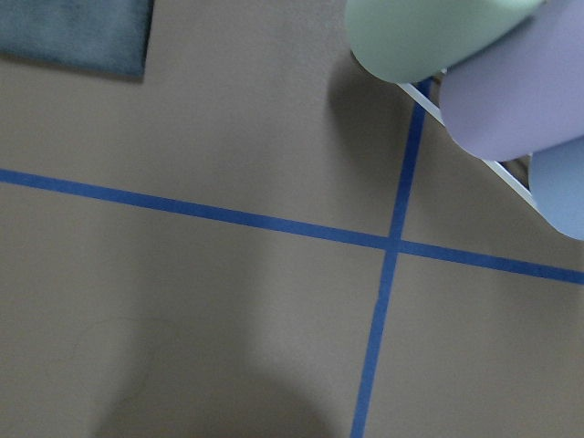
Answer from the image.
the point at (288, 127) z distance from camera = 0.327 m.
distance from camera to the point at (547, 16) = 0.185 m.
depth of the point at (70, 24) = 0.316 m.
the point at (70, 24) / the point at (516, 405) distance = 0.450 m.
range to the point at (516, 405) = 0.329 m.
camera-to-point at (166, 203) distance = 0.327 m.
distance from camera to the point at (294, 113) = 0.327 m.
